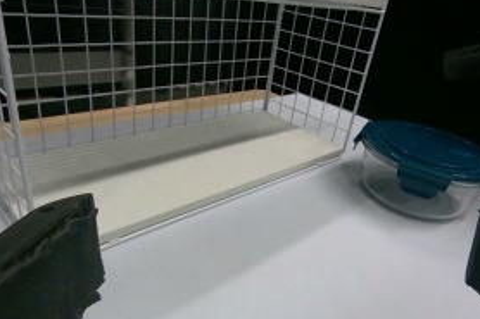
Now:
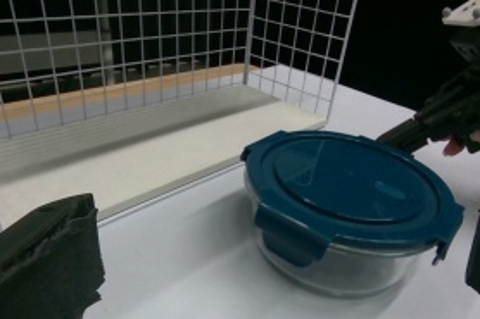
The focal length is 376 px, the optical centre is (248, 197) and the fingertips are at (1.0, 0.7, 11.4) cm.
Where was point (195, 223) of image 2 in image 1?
[217, 241]
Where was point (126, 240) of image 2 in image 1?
[151, 255]
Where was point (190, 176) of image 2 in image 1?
[212, 197]
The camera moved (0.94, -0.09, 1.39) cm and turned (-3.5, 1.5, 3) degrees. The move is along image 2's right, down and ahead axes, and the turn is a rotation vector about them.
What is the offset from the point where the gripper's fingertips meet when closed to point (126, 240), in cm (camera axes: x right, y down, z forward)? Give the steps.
In image 1: (151, 255)
Lens distortion: small
Without the rotation = (151, 255) rotated by (3.5, -1.5, -3) degrees = (144, 237)
Parallax in x = 144 - 126 = 18 px
Pixels from centre = 144 - 248 = -104 px
Depth = (focal length * move right - pixels from centre * move ahead) / parallax = (376 * 0.94 - (-104) * 1.39) / 18 = (353.44 - (-144.56)) / 18 = 498 / 18 = 27.7 cm
Right of the camera = (x - centre x) * depth / focal length = (126 - 248) * 27.7 / 376 = -9.0 cm
Down from the camera = (y - centre y) * depth / focal length = (240 - 197) * 27.7 / 376 = 3.2 cm
From the fingertips = (right, down, depth) - fingertips = (-9.0, 3.2, 27.7) - (1.0, 0.7, 11.4) = (-10.0, 2.5, 16.3) cm
Between the fingers? no
